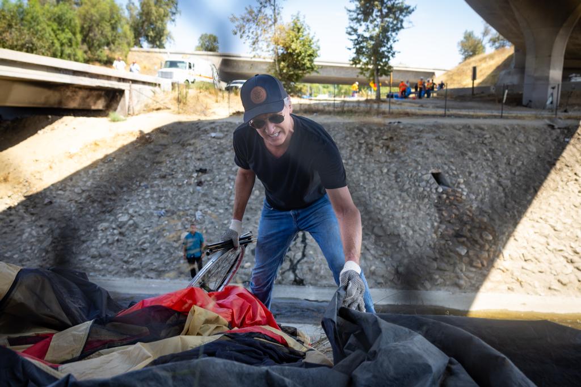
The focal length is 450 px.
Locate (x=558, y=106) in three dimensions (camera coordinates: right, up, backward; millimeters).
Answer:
(11104, 3584, -18797)

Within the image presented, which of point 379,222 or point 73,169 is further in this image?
point 73,169

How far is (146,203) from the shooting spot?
889 centimetres

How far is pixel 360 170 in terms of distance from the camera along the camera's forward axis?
9.72 metres

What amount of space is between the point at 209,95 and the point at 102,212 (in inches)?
326

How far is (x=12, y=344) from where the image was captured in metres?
2.57

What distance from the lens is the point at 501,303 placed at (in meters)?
6.61

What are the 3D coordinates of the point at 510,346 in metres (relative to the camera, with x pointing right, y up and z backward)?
(0.97, -0.67, -2.00)

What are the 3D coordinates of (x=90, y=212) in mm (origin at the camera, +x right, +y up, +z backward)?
(-3856, -366, -8750)

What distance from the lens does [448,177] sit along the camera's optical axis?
9391 mm

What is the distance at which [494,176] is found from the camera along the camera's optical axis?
9.60 metres

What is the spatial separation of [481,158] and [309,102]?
7940mm

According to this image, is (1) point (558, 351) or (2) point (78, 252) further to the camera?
(2) point (78, 252)

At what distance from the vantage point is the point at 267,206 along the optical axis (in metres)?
4.06

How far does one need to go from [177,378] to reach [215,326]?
1.10 m

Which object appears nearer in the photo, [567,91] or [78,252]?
[78,252]

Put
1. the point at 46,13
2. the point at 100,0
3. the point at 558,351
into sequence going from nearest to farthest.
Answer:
the point at 558,351 → the point at 100,0 → the point at 46,13

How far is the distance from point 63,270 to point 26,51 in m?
26.0

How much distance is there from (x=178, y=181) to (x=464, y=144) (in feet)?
21.3

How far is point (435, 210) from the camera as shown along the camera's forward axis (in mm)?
8594

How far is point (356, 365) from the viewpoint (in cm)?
178

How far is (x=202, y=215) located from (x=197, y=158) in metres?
2.18

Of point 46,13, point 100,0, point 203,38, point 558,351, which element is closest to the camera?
point 203,38
